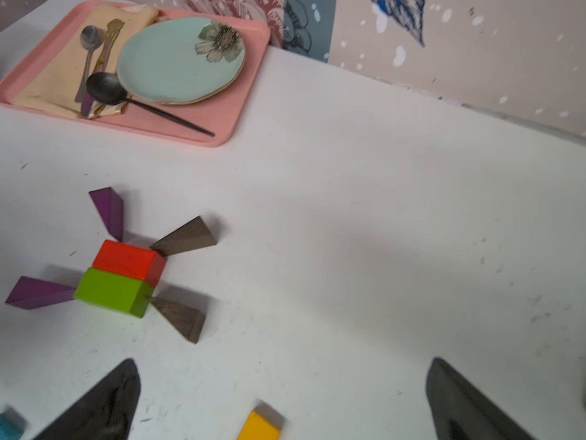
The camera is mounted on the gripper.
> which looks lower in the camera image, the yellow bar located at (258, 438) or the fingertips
The yellow bar located at (258, 438)
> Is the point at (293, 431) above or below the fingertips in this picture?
Below
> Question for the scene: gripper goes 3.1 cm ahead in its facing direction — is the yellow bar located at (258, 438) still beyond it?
Yes
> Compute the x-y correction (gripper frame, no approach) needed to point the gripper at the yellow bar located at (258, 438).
0.022 m left; 0.176 m down
